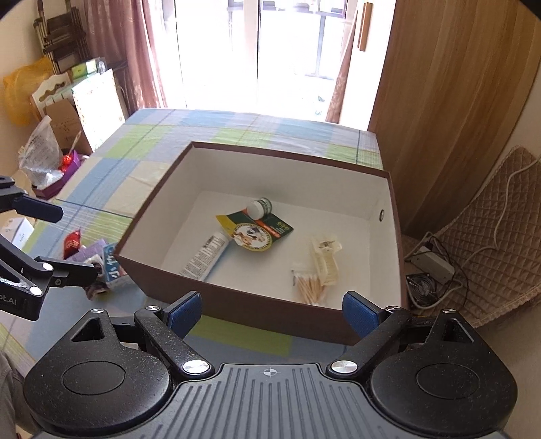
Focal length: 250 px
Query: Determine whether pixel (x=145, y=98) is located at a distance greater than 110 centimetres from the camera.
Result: Yes.
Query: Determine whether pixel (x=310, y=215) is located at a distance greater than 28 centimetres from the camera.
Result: Yes.
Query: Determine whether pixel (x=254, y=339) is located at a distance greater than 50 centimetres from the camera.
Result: No.
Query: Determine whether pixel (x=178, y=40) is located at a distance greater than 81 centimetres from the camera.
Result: Yes.
